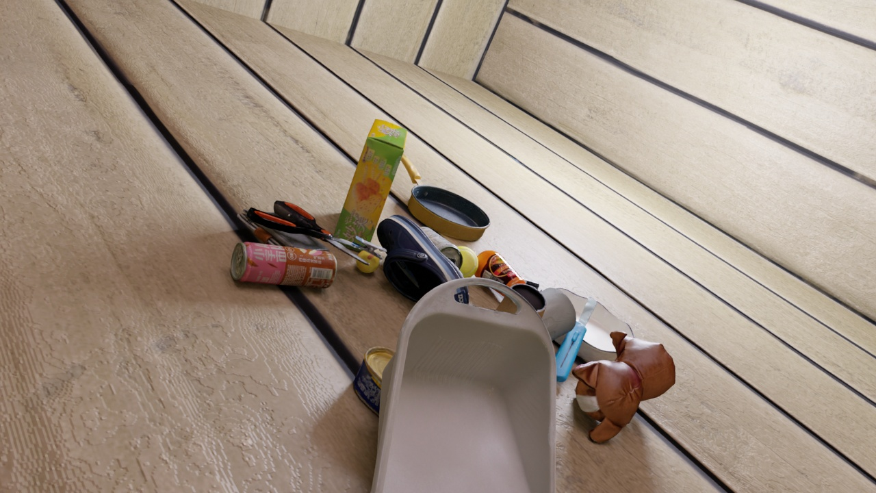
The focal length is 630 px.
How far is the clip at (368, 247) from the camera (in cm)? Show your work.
Edge pixels: (354, 237), (386, 256)
True size across the view ≈ 6.1 cm
Apparent size = √((386 - 354)² + (256 - 237)²) = 37 px
Depth = focal length · true size / apparent size = 630 · 6.1 / 37 = 103.9 cm
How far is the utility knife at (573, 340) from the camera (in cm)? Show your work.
Edge pixels: (590, 297), (557, 381)
True size across the view ≈ 15.6 cm
Apparent size = √((590 - 557)² + (381 - 297)²) = 90 px
Depth = focal length · true size / apparent size = 630 · 15.6 / 90 = 109.2 cm
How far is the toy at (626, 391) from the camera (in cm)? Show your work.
Edge pixels: (588, 437), (674, 362)
True size across the view ≈ 17.6 cm
Apparent size = √((674 - 588)² + (437 - 362)²) = 114 px
Depth = focal length · true size / apparent size = 630 · 17.6 / 114 = 97.3 cm
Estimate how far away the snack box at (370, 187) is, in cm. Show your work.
Edge pixels: (393, 123), (351, 241)
True size across the view ≈ 23.3 cm
Apparent size = √((393 - 351)² + (241 - 123)²) = 125 px
Depth = focal length · true size / apparent size = 630 · 23.3 / 125 = 117.4 cm
